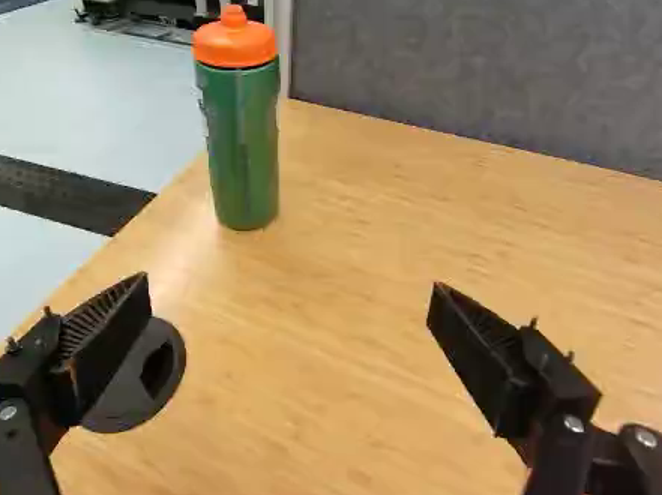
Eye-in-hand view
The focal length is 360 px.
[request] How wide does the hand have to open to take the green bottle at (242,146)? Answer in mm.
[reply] 65 mm.
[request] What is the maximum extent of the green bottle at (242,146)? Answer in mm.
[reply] 223 mm.
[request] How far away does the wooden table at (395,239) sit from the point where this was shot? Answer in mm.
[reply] 412 mm.
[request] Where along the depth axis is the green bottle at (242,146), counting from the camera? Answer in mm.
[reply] 331 mm.
